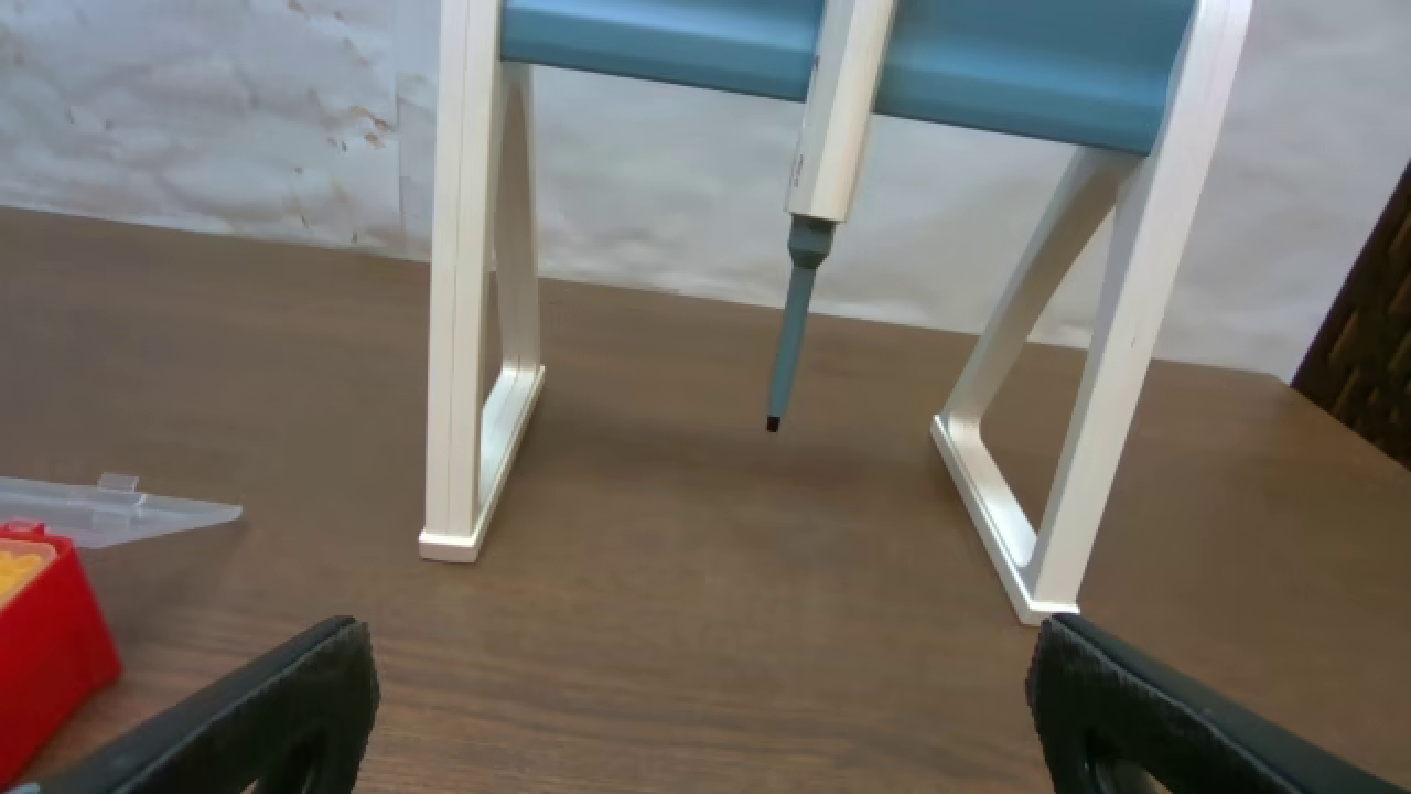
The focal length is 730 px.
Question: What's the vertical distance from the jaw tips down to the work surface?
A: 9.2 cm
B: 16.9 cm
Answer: B: 16.9 cm

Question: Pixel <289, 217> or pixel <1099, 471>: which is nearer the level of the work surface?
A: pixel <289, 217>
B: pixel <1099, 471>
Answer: A: pixel <289, 217>

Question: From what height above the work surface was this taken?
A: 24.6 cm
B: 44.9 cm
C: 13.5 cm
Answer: A: 24.6 cm

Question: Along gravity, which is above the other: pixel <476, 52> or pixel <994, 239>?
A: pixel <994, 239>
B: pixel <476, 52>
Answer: B: pixel <476, 52>

